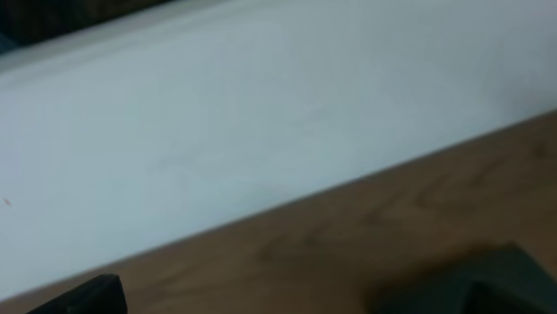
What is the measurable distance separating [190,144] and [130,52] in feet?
0.54

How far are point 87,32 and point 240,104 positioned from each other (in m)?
0.23

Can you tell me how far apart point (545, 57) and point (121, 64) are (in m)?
0.72

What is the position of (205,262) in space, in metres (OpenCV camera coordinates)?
(-0.128, 0.185, 0.643)

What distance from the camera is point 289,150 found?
648 mm

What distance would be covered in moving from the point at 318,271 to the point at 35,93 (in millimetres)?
482

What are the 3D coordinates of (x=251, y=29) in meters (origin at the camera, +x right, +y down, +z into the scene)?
(-0.038, -0.179, 0.523)

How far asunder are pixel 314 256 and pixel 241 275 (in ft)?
0.41

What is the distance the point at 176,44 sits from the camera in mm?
512

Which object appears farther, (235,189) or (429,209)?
(235,189)

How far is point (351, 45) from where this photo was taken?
0.57m

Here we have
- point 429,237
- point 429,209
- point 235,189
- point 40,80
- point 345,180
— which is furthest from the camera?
point 345,180

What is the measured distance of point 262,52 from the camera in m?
0.54

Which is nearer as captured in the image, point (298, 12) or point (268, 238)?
point (298, 12)

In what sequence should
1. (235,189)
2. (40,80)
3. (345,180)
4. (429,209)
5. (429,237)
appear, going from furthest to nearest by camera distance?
(345,180), (235,189), (429,209), (429,237), (40,80)

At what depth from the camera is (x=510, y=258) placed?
1.413 ft

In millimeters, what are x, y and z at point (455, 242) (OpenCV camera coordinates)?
(276, 133, 557)

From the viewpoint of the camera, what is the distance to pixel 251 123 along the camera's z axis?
60.3cm

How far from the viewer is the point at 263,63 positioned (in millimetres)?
553

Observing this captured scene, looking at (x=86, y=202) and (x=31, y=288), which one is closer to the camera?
(x=86, y=202)

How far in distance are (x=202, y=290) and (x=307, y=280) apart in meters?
0.17

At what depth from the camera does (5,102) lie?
19.93 inches

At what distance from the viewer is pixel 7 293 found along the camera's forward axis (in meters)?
0.69
